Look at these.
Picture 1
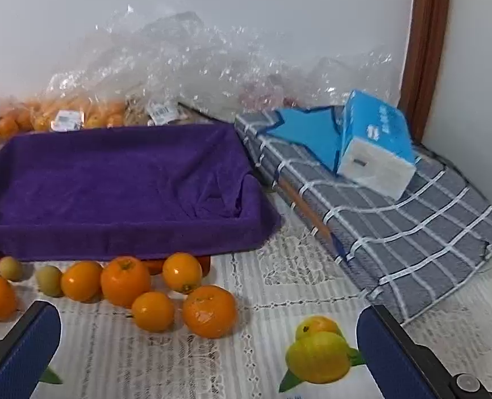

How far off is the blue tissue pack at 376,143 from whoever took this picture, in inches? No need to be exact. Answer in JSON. {"answer_in": 15}
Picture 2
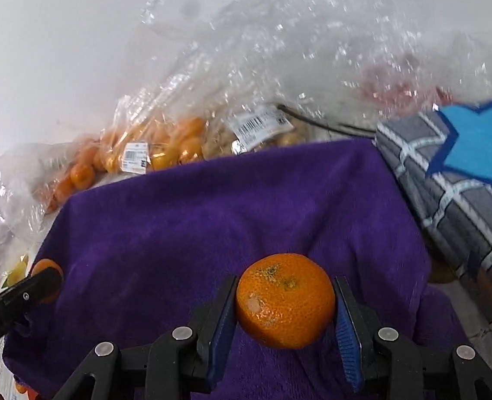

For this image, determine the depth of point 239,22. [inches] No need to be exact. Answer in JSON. {"answer_in": 11}
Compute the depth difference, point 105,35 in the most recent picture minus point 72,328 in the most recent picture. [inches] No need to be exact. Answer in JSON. {"answer_in": 5}
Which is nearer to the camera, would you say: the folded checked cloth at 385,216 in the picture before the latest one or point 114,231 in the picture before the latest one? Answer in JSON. {"answer": "point 114,231 in the picture before the latest one"}
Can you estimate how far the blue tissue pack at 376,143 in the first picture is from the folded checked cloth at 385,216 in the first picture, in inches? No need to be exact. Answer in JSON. {"answer_in": 3}
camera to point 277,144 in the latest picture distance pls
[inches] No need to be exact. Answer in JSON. {"answer_in": 10}
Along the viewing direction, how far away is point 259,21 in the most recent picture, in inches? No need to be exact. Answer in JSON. {"answer_in": 10}
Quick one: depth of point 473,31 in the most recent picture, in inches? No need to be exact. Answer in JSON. {"answer_in": 8}
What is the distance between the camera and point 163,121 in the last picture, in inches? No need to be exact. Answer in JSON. {"answer_in": 12}
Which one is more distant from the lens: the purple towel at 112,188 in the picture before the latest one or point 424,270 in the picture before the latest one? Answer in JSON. {"answer": "purple towel at 112,188 in the picture before the latest one"}
